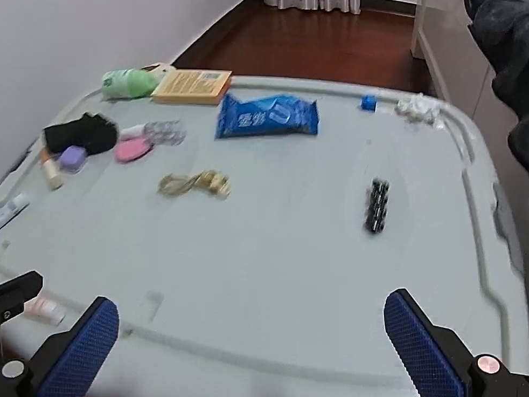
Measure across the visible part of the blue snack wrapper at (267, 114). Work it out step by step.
Physical size ≈ 12.0 cm
Opposite edges: (218, 116), (317, 113)
Size in pixels = √((317 - 218)² + (116 - 113)²) = 99 px
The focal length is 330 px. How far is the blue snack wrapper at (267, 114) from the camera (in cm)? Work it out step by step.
Distance = focal length × physical size / size in pixels = 330 × 12.0 / 99 = 40.0 cm
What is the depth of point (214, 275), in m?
0.278
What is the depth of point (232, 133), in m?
0.387
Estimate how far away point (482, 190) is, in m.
0.295
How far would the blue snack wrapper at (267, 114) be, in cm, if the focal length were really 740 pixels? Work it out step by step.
Distance = focal length × physical size / size in pixels = 740 × 12.0 / 99 = 89.7 cm
